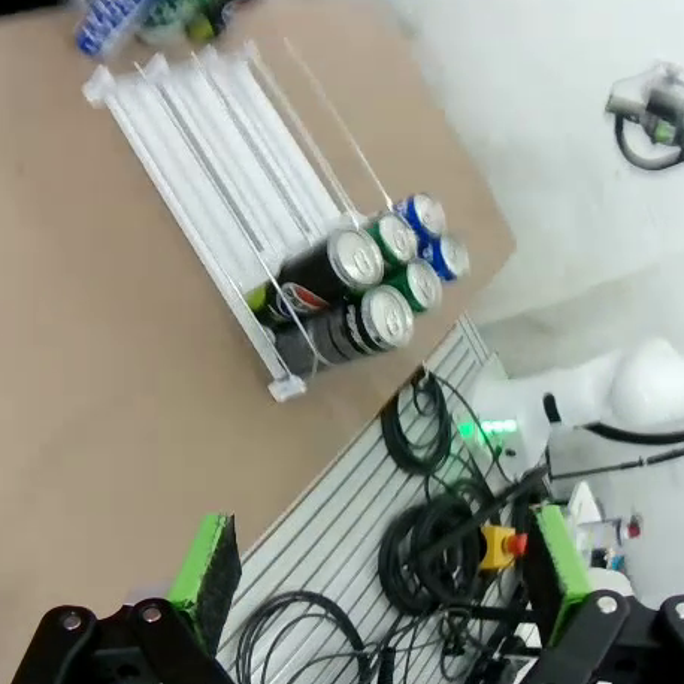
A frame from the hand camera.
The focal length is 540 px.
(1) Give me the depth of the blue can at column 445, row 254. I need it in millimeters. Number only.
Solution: 541
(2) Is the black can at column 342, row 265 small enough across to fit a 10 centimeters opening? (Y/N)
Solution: Y.
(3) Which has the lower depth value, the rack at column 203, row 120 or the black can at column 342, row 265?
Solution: black can
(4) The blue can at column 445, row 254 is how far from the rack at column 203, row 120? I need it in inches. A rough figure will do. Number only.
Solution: 12
